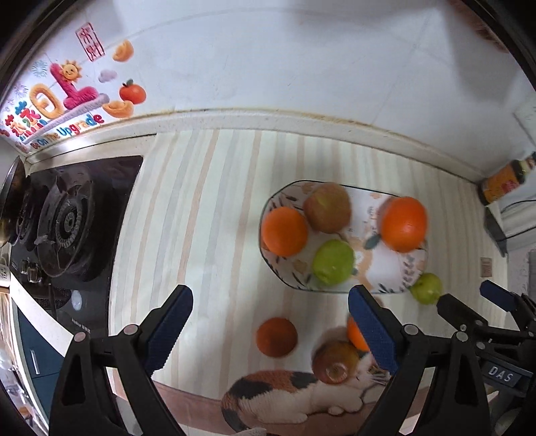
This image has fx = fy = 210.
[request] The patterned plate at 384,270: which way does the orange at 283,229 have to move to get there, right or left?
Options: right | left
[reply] right
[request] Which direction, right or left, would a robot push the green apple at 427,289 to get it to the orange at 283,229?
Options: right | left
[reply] left
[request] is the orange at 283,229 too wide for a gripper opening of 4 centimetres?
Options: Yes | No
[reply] Yes
